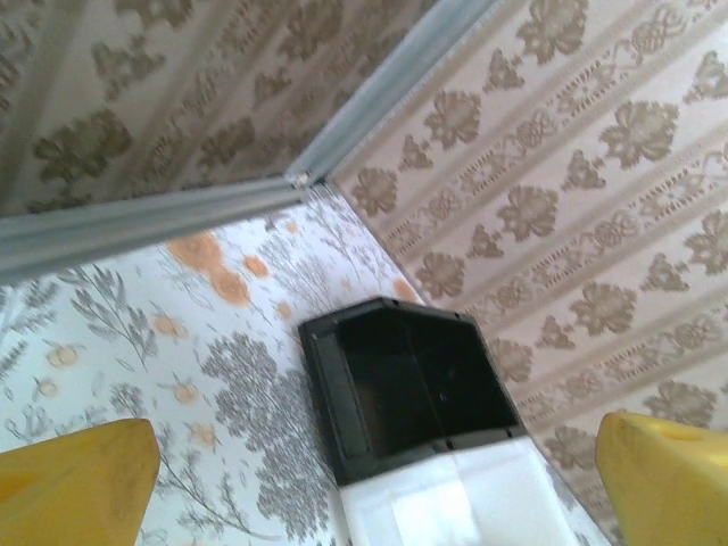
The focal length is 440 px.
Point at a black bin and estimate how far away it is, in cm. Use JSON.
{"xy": [407, 387], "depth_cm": 43.5}
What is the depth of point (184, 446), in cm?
25.6
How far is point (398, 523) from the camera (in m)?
0.33
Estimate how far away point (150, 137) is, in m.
0.34
